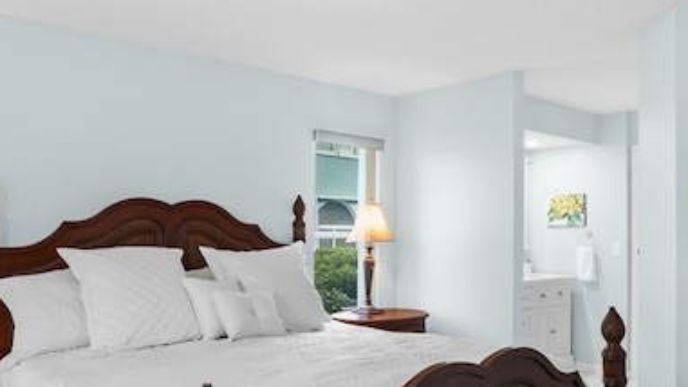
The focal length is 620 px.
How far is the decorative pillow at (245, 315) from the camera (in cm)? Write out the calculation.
Edges: (214, 292), (286, 332)
Real size ≈ 42.8 cm
Apparent size = sqrt((286 - 214)^2 + (332 - 292)^2) = 82 px
Depth = focal length * real size / apparent size = 620 * 42.8 / 82 = 323.6 cm
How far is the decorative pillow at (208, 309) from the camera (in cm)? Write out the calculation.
Edges: (201, 270), (225, 337)
Real size ≈ 36.6 cm
Apparent size = sqrt((225 - 201)^2 + (337 - 270)^2) = 71 px
Depth = focal length * real size / apparent size = 620 * 36.6 / 71 = 319.6 cm
